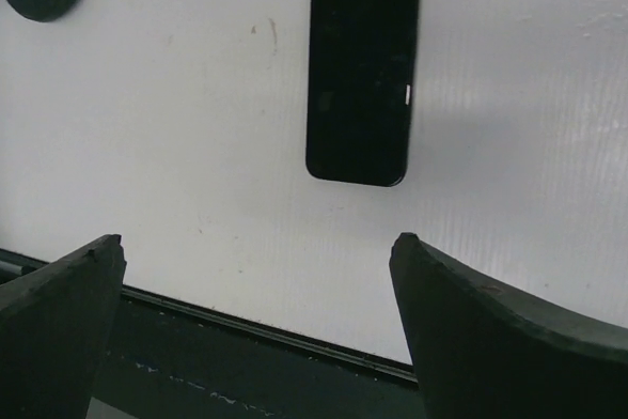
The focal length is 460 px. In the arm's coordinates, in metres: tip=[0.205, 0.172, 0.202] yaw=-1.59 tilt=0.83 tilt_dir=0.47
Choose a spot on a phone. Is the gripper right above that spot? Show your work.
Phone: pixel (364, 4)
Where the gripper would land: (377, 167)
Gap right in the image ≈ -0.012 m
Gap up in the image ≈ 0.107 m
Image right, in the arm's axes = (cos(yaw), sin(yaw)) = (cos(-1.59), sin(-1.59)) = (-0.019, -1.000)
Image up, in the arm's axes = (-sin(yaw), cos(yaw)) = (1.000, -0.019)
Move = gap right × image right + gap up × image up = -0.012 × (-0.019, -1.000) + 0.107 × (1.000, -0.019) = (0.107, 0.010) m
New position = tip + move = (0.205, 0.172) + (0.107, 0.010) = (0.312, 0.182) m
Length of the move = √(0.107² + 0.010²) = 0.107 m
Lined up (within 0.02 m)? 0.107 ≥ 0.02, so no
